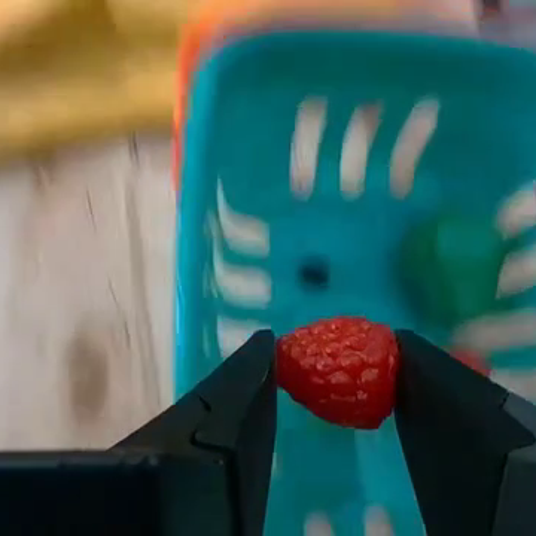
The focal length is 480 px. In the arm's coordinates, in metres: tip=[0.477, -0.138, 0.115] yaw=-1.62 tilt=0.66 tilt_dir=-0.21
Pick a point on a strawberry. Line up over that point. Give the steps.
Strawberry: pixel (337, 369)
Spot straight below the gripper: (342, 356)
Gap right in the picture ≈ -0.004 m
Gap up in the picture ≈ -0.004 m
Picture right, in the arm's axes = (cos(yaw), sin(yaw)) = (cos(-1.62), sin(-1.62)) = (-0.049, -0.999)
Picture up, in the arm's axes = (-sin(yaw), cos(yaw)) = (0.999, -0.049)
Move = gap right × picture right + gap up × picture up = -0.004 × (-0.049, -0.999) + (-0.004) × (0.999, -0.049) = (-0.004, 0.004) m
Target = tip + move = (0.477, -0.138) + (-0.004, 0.004) = (0.473, -0.134) m
Length of the move = √((-0.004)² + 0.004²) = 0.006 m
Lined up already (within 0.02 m)? 0.006 < 0.02, so yes
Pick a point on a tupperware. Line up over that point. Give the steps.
Tupperware: pixel (445, 224)
Spot straight below the gripper: (342, 356)
Gap right in the picture ≈ 0.070 m
Gap up in the picture ≈ 0.073 m
Picture right, in the arm's axes = (cos(yaw), sin(yaw)) = (cos(-1.62), sin(-1.62)) = (-0.049, -0.999)
Picture up, in the arm's axes = (-sin(yaw), cos(yaw)) = (0.999, -0.049)
Move = gap right × picture right + gap up × picture up = 0.070 × (-0.049, -0.999) + 0.073 × (0.999, -0.049) = (0.069, -0.074) m
Target = tip + move = (0.477, -0.138) + (0.069, -0.074) = (0.546, -0.212) m
Length of the move = √(0.069² + (-0.074)²) = 0.101 m
Lined up already (within 0.02 m)? 0.101 ≥ 0.02, so no
